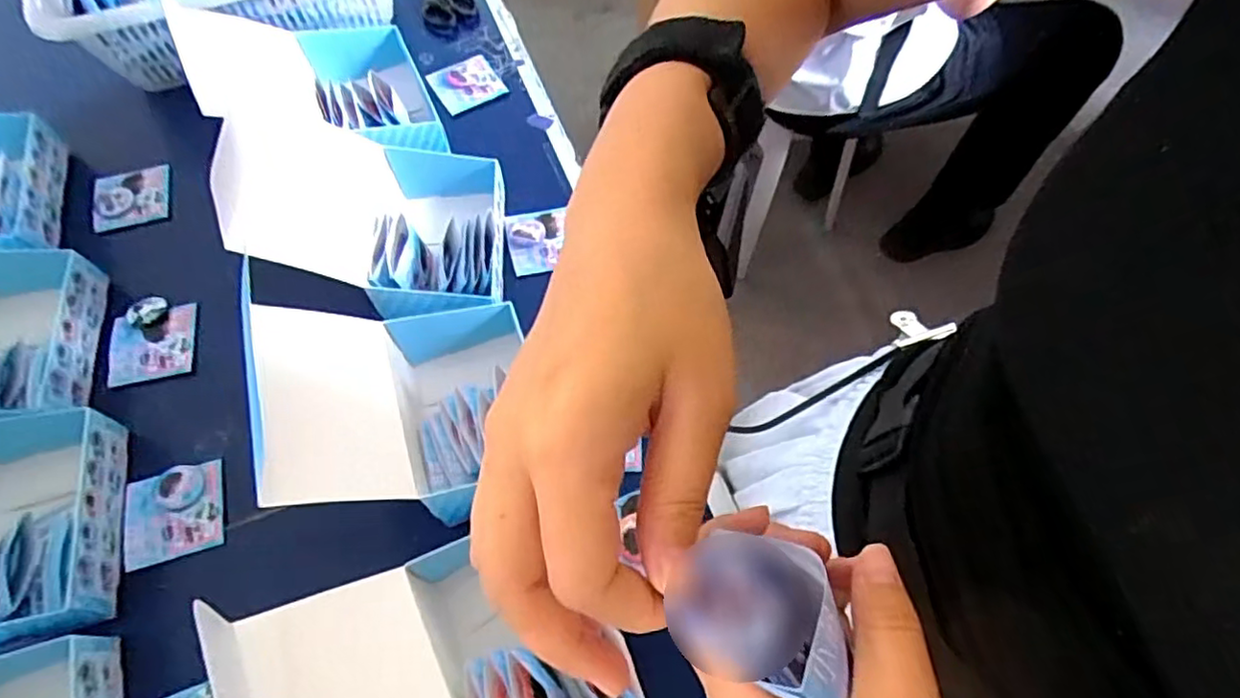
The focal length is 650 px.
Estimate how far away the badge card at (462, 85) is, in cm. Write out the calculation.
Endpoints: (437, 97), (496, 72)
True span ≈ 6.9 cm
Span in the image = sqrt((496 - 437)^2 + (97 - 72)^2) = 64 px
Depth = focal length * true span / span in the image = 650 * 6.9 / 64 = 70.1 cm
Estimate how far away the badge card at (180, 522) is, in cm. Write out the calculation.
Endpoints: (220, 460), (126, 572)
True span ≈ 11.0 cm
Span in the image = sqrt((220 - 126)^2 + (572 - 460)^2) = 146 px
Depth = focal length * true span / span in the image = 650 * 11.0 / 146 = 49.0 cm
